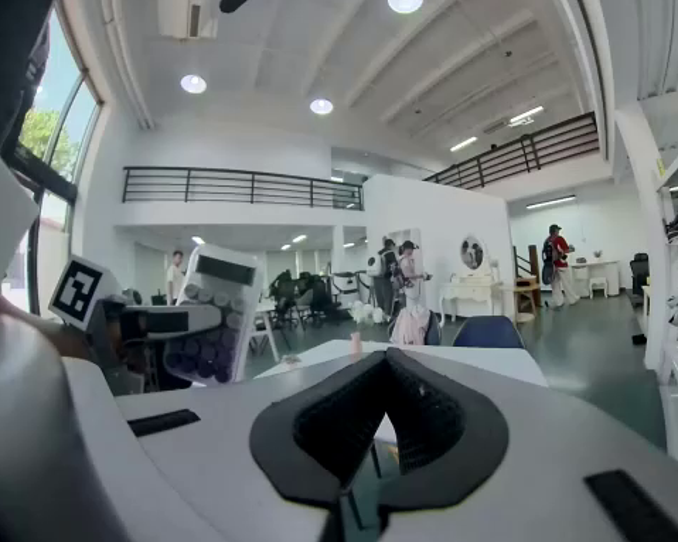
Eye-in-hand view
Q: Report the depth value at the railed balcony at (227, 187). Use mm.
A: About 4527 millimeters.
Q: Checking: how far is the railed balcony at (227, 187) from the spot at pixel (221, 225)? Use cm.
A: Looks like 87.8 centimeters.
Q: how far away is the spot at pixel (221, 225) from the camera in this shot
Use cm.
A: It's 453.6 centimeters away.
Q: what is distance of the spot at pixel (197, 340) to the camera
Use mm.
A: Looks like 211 millimeters.
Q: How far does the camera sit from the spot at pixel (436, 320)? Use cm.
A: Roughly 145.8 centimeters.
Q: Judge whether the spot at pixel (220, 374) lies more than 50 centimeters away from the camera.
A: Nope.
